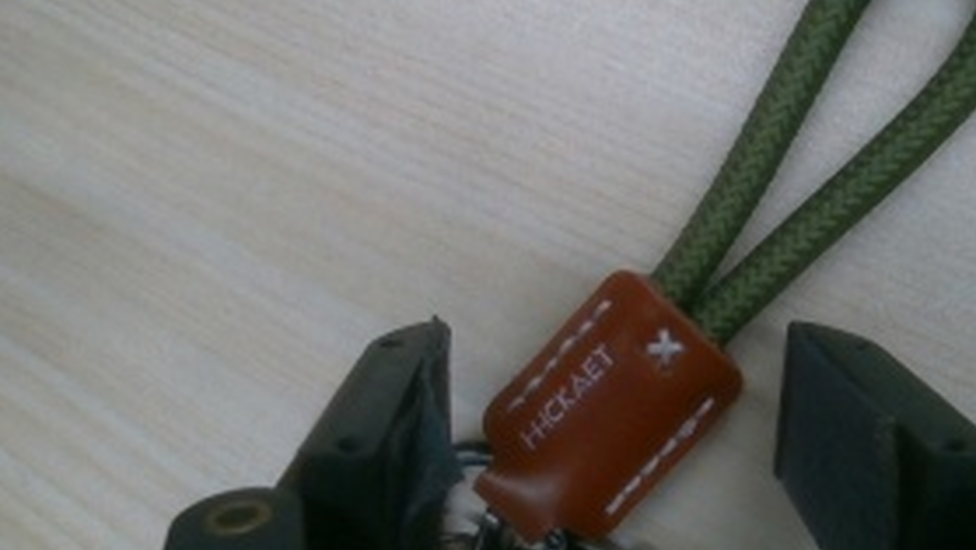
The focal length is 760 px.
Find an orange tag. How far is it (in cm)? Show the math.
Pixel: (624, 390)
Edges: (502, 517), (690, 320)
Size in the image = √((690 − 502)² + (517 − 320)²) = 272 px
Actual size ≈ 4.0 cm
Distance = focal length × actual size / size in the image = 760 × 4.0 / 272 = 11.2 cm
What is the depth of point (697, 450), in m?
0.115
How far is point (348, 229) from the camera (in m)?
0.127
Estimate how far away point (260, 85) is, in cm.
12.9
